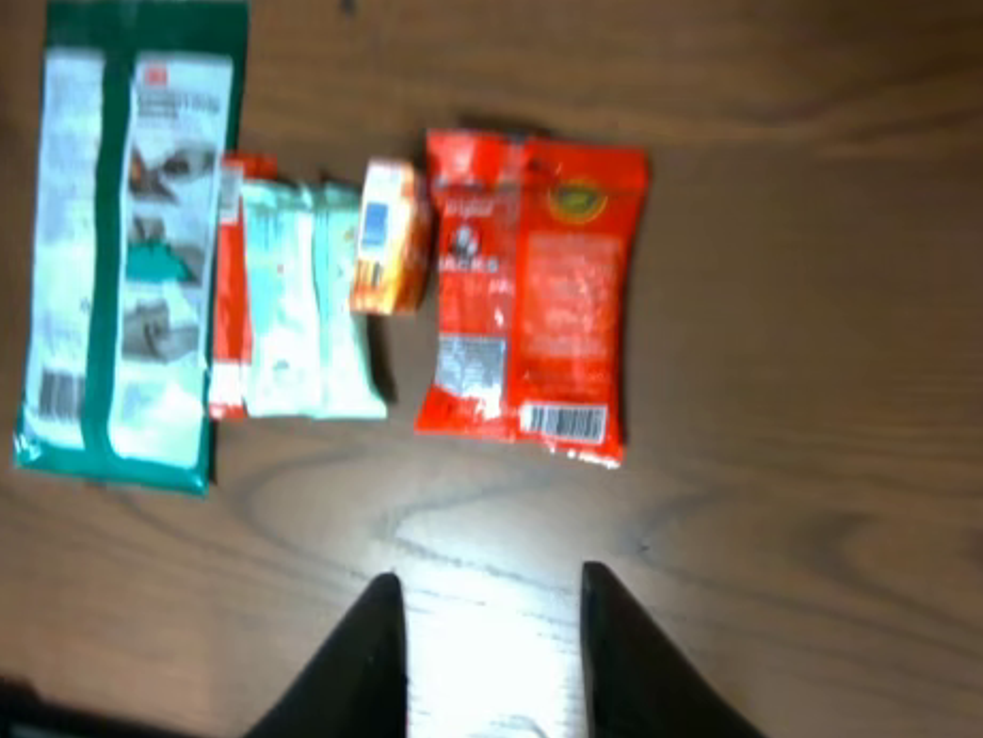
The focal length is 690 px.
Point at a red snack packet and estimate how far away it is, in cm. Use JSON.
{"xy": [536, 197], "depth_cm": 34.9}
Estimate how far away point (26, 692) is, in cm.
46.9
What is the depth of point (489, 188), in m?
0.353
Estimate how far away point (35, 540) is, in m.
0.459
